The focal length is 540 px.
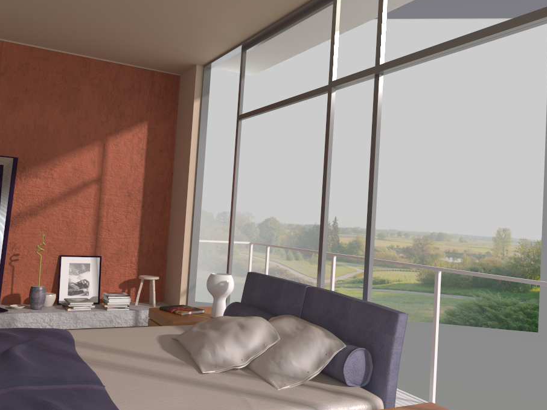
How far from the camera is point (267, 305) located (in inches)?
145

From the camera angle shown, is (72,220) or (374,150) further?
(72,220)

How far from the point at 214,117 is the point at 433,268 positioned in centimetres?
2085

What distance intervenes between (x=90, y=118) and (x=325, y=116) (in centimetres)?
1758

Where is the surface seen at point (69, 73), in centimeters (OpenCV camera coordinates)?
(-236, -152, 620)

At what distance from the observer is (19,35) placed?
18.7 ft

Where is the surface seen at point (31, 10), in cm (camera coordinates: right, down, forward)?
(-224, -180, 495)

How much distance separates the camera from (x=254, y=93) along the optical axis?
23.7 meters

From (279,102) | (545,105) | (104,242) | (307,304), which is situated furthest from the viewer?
(545,105)

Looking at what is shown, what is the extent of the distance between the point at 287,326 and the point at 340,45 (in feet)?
71.2

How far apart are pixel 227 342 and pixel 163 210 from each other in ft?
13.4

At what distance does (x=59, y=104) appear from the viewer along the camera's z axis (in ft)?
20.2

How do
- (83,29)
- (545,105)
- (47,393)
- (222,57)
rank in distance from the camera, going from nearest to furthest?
(47,393), (83,29), (222,57), (545,105)

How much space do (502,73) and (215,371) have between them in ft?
73.3

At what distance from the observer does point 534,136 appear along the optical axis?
21490 mm

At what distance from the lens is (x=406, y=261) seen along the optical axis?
22.2 m

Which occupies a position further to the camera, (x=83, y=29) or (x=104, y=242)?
(x=104, y=242)

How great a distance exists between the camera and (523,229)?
70.2 feet

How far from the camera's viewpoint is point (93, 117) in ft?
20.8

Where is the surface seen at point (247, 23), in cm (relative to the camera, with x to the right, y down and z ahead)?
(-24, -167, 491)

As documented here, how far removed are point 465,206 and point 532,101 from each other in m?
5.03

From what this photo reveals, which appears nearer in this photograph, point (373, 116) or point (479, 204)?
point (373, 116)

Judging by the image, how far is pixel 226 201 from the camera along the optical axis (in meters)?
23.7
